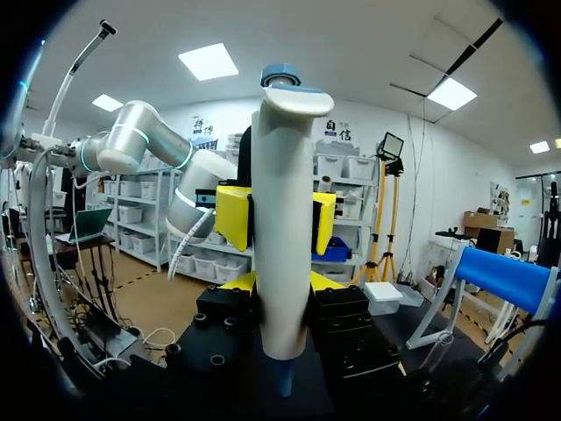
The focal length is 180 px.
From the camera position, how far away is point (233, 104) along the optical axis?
2454 mm

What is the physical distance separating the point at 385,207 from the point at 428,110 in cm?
170.1

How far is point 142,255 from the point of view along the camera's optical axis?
2.075 metres

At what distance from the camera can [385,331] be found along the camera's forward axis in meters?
0.361

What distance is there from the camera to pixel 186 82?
189.8 centimetres

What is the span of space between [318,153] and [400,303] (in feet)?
6.886

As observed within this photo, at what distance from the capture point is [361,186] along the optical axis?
1751mm

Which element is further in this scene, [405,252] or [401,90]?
[405,252]

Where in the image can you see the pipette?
(282, 219)

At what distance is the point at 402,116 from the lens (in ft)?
7.182

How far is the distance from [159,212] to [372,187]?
261.9 cm

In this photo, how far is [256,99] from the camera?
7.932 ft

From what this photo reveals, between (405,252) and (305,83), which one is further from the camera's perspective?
(405,252)

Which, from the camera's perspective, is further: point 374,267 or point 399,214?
point 399,214

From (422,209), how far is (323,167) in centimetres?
172.6

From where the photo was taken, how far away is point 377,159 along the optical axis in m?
1.709

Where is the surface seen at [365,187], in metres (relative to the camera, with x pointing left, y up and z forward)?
(-0.975, 0.219, 2.080)

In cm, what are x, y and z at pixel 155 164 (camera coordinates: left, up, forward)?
(173.4, 55.1, 201.3)
